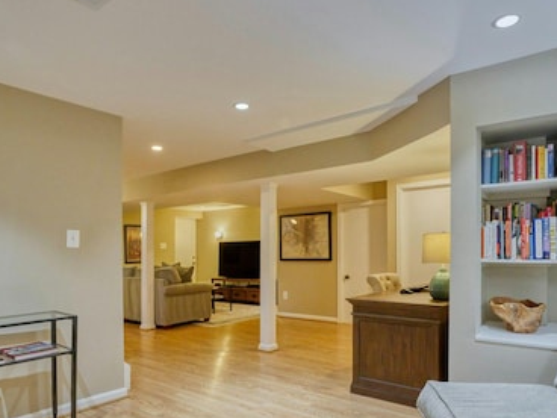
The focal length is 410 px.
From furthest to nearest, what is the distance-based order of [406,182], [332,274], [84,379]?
[332,274] > [406,182] > [84,379]

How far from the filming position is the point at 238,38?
2.18m

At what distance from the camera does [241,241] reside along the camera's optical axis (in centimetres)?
906

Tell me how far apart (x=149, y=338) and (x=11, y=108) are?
3387mm

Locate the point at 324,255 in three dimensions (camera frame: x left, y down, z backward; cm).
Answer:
(-77, 79, -679)

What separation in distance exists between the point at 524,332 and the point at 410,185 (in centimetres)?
317

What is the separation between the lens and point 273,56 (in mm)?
2382

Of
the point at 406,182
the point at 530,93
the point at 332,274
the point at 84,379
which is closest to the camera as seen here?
the point at 530,93

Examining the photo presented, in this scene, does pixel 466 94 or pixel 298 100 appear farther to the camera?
pixel 298 100

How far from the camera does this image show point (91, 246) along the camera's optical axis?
304 centimetres

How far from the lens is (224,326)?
608 cm

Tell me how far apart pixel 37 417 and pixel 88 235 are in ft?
4.15

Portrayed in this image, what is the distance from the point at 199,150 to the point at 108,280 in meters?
1.81

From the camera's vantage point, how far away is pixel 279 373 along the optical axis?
146 inches

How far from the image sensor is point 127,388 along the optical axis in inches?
124

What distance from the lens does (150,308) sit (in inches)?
231

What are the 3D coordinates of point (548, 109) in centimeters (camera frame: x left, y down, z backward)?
(-148, -53, -230)

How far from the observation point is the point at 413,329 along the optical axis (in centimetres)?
296

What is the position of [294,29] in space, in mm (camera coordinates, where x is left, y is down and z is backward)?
(-79, -858, -2102)

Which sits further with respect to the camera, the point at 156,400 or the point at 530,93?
the point at 156,400

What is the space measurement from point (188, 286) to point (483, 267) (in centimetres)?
452

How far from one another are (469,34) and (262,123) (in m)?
1.78

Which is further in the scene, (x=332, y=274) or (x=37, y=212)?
(x=332, y=274)
